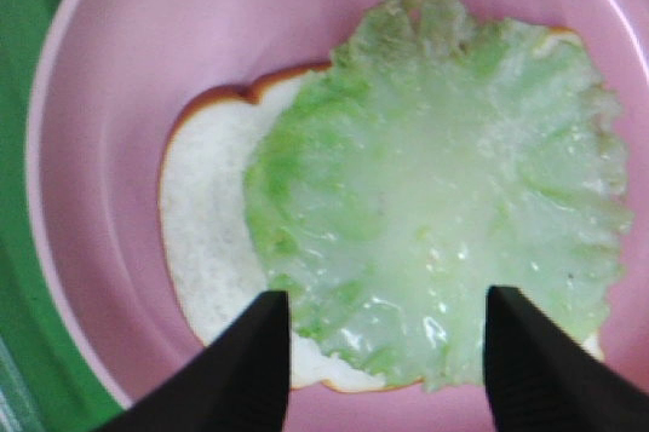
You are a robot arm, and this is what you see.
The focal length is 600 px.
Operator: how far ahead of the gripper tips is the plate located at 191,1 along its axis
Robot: 8.1 cm along the approach axis.
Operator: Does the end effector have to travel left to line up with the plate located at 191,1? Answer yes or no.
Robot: Yes
